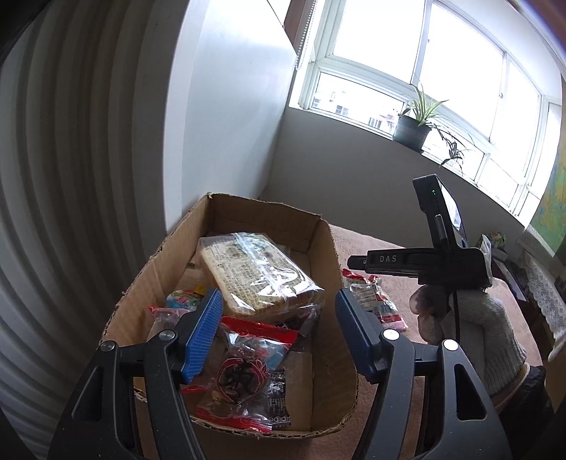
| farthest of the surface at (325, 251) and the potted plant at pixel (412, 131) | the potted plant at pixel (412, 131) |
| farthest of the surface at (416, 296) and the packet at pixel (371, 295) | the packet at pixel (371, 295) |
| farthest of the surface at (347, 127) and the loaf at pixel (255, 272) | the surface at (347, 127) |
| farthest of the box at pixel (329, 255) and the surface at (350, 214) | the surface at (350, 214) |
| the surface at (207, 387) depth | 128 millimeters |
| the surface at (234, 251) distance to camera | 207 millimeters |
